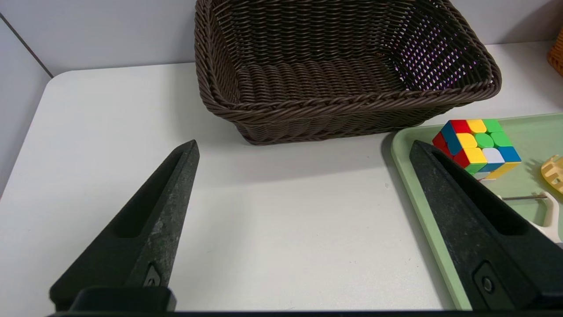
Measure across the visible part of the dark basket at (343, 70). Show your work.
Real size ~ 29.7 cm
Opposite edges: (196, 72), (500, 72)
Size in pixels = 500 - 196 = 304 px
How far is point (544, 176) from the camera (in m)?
0.32
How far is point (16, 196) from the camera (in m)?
0.30
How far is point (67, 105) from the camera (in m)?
0.37
